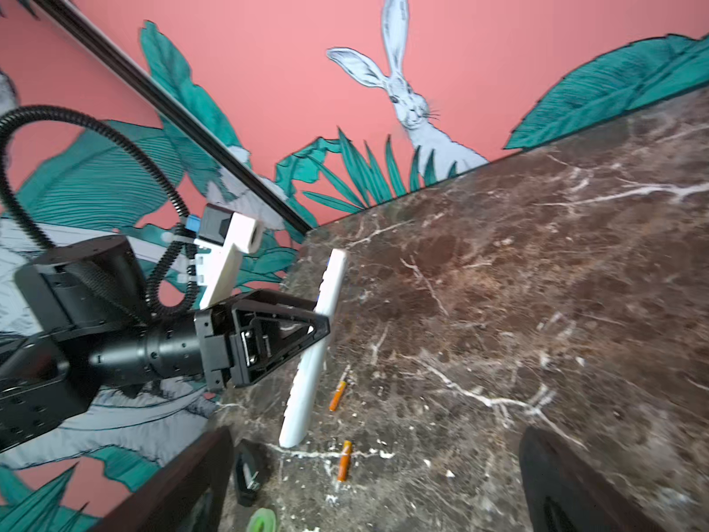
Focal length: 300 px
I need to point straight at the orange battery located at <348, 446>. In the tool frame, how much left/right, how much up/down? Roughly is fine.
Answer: Move 30 millimetres left and 284 millimetres down.
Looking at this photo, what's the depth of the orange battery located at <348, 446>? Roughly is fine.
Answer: Maybe 400 millimetres.
